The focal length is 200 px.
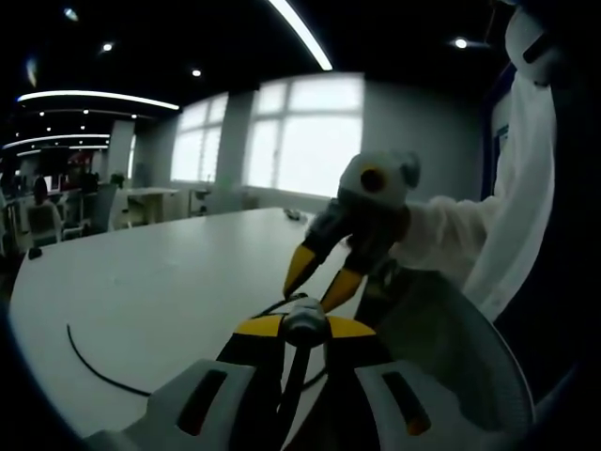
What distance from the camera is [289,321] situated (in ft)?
0.303

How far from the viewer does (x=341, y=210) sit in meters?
0.215

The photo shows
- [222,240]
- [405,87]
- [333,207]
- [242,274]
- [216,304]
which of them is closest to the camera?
[333,207]

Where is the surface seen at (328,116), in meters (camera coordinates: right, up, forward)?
(0.332, 1.418, 2.281)

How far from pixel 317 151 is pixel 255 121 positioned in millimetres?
1164

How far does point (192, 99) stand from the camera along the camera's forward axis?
3.090 m

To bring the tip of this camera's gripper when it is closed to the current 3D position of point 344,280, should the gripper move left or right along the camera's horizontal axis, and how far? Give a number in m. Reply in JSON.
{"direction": "right", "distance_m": 0.033}

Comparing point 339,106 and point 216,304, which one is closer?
point 216,304

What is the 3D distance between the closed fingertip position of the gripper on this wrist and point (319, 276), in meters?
0.575

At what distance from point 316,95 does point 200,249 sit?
2.500m

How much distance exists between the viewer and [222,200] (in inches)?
62.46

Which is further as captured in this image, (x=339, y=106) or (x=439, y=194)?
(x=339, y=106)

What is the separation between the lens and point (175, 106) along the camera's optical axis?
9.491ft

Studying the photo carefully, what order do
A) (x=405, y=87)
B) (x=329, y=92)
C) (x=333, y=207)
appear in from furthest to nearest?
(x=329, y=92)
(x=405, y=87)
(x=333, y=207)

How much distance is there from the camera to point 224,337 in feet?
1.087

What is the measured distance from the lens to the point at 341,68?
204.7 cm

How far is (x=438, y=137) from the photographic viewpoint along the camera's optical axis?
1.752 m

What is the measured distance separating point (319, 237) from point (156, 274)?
0.577 meters

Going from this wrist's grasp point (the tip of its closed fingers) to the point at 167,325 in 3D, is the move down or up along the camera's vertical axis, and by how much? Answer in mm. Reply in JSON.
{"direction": "down", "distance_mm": 154}

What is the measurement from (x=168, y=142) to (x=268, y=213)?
3802 millimetres

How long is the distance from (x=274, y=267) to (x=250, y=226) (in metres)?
0.608

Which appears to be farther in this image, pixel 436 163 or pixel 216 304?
pixel 436 163

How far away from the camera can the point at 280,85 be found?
2445mm

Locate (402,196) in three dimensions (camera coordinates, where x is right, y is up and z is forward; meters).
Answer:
(0.106, 0.031, 0.191)

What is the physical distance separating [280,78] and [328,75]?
77.5cm

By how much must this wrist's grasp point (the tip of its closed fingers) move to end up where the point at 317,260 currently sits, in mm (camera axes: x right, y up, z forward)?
(11, 26, 70)

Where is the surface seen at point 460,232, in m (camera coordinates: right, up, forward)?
(0.240, -0.010, 0.230)
